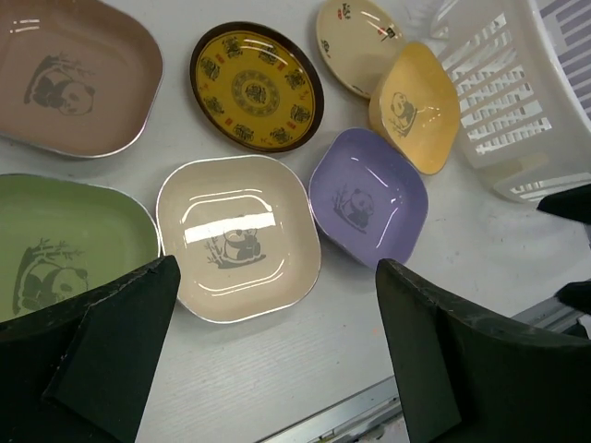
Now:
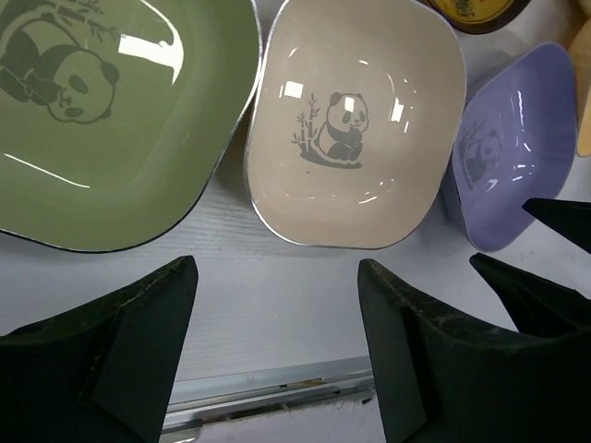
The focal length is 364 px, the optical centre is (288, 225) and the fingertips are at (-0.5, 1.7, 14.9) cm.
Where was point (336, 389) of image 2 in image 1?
[349, 436]
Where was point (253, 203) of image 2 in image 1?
[195, 314]
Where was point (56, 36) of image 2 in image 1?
[48, 268]
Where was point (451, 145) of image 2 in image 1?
[311, 216]
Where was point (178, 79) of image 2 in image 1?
[121, 260]
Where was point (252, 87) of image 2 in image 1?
[156, 246]
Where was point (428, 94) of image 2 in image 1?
[282, 194]
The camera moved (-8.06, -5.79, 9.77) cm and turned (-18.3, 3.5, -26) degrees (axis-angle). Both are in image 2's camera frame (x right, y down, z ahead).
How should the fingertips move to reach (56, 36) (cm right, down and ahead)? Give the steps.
In image 1: (48, 268)
Lens distortion: small, but the shift is too small to rely on once the turn is undone
Estimated depth: about 15.7 cm
Right of the camera: about -10.2 cm
Down from the camera: about -8.3 cm
Offset = (right, down, depth) - fingertips = (-10.2, -8.3, 15.7) - (-0.5, 1.7, 14.9) = (-9.7, -10.0, 0.8) cm
Between the fingers? no
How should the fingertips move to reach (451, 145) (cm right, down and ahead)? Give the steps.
In image 1: (311, 216)
Lens distortion: small
Without the rotation = (311, 216) rotated by (18.3, -3.5, 26) degrees = (319, 106)
Shift in x = 319 - 451 = -132 px
Pixels from centre = 319 - 288 = 31 px
Depth = (focal length * move right - pixels from centre * move ahead) / shift = (364 * (-8.06) - 31 * 9.77) / (-132) = (-2933.84 - 302.87) / (-132) = -3236.71 / (-132) = 24.5 cm
Right of the camera = (x - centre x) * depth / focal length = (451 - 288) * 24.5 / 364 = 11.0 cm
Down from the camera = (y - centre y) * depth / focal length = (145 - 225) * 24.5 / 364 = -5.4 cm
Offset = (right, down, depth) - fingertips = (11.0, -5.4, 24.5) - (-0.5, 1.7, 14.9) = (11.5, -7.1, 9.6) cm
Between the fingers? no
